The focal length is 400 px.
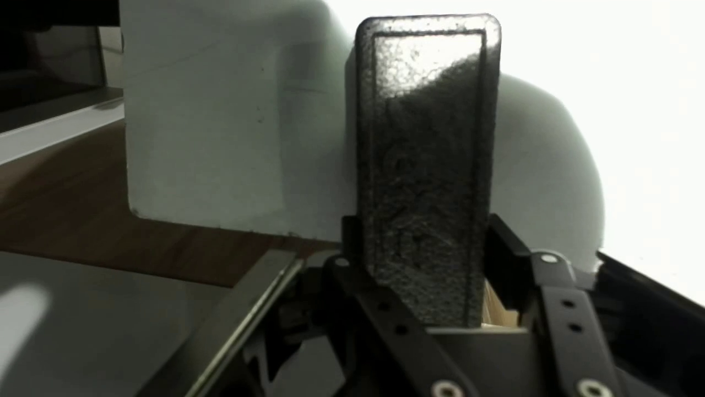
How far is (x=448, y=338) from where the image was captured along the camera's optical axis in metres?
0.093

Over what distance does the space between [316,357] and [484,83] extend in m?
0.274

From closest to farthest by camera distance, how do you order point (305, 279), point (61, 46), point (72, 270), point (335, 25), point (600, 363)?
point (600, 363) → point (305, 279) → point (335, 25) → point (72, 270) → point (61, 46)

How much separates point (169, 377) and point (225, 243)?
0.420 meters

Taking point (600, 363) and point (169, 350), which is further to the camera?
point (169, 350)

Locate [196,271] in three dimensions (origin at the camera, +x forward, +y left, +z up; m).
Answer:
(0.431, 0.165, -0.077)

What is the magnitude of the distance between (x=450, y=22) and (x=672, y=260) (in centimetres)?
14.0

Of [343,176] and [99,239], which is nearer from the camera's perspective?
[343,176]

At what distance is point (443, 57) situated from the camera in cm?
14.0

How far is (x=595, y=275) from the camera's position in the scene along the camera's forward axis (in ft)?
0.404

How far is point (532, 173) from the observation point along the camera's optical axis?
0.175 m

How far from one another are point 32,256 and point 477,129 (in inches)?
19.31

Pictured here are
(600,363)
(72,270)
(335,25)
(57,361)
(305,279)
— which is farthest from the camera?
(72,270)

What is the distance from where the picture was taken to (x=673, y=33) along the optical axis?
152 mm

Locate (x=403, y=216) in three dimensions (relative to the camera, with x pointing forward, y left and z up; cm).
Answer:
(15.4, -2.0, -0.7)

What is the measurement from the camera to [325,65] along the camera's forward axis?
0.177 meters

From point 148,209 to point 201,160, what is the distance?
0.039 m

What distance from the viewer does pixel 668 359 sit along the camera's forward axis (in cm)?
10.2

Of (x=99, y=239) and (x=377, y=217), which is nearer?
(x=377, y=217)

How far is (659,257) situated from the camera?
0.570ft

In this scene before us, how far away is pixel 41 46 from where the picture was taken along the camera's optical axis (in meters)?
1.215

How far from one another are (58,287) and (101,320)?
0.246 ft

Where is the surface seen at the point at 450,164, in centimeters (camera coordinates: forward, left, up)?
(14.8, -3.6, 1.3)
